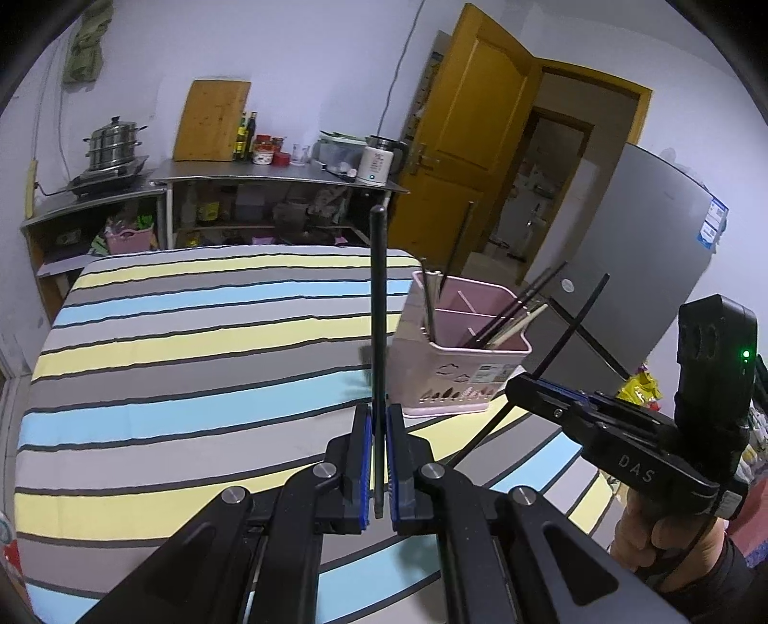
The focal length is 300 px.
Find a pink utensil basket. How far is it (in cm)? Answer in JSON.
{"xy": [444, 378], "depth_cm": 31.1}
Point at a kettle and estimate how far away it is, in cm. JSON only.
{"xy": [374, 170], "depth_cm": 120.9}
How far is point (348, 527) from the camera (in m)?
0.067
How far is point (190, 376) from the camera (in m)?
0.288
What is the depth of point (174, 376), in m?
0.279
